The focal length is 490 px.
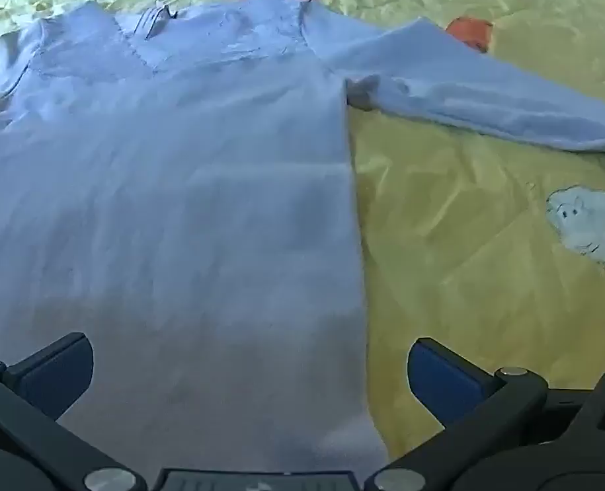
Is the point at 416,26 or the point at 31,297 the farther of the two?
the point at 416,26

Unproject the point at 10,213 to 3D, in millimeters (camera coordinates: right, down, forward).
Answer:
(-165, -17, 244)

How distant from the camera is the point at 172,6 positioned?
436 millimetres

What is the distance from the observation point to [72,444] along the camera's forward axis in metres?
0.061

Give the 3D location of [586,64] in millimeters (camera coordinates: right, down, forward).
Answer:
(263, -159, 372)

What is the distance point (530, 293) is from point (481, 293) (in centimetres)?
2.7

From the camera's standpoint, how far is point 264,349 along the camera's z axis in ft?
0.642

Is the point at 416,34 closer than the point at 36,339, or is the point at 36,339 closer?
the point at 36,339

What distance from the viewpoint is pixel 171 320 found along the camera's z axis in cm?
20.4

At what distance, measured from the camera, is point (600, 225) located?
0.245 m

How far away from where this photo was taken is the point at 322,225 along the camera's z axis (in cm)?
23.9

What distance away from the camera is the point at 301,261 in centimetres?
22.5

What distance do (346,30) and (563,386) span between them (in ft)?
1.057

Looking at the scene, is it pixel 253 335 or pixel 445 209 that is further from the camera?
pixel 445 209

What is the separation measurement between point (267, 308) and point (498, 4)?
0.437m

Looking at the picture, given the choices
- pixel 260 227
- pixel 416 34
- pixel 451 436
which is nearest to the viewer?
pixel 451 436

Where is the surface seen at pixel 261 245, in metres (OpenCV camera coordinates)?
(-0.019, 0.000, 0.231)

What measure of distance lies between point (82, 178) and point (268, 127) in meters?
0.116

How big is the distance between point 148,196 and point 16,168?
10.2 cm

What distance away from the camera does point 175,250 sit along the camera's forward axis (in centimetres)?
22.9

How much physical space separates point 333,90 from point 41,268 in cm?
20.6

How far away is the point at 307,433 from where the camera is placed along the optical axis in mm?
172

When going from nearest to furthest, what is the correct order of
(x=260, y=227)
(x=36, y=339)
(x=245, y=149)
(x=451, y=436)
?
1. (x=451, y=436)
2. (x=36, y=339)
3. (x=260, y=227)
4. (x=245, y=149)
